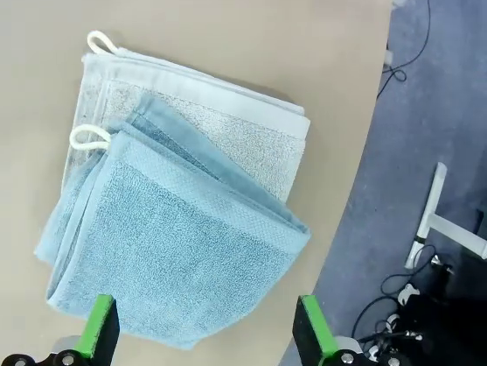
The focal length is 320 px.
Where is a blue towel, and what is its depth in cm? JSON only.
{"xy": [161, 226], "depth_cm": 23.2}
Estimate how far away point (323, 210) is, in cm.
27.8
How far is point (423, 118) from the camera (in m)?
1.094
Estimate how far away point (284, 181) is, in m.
0.270
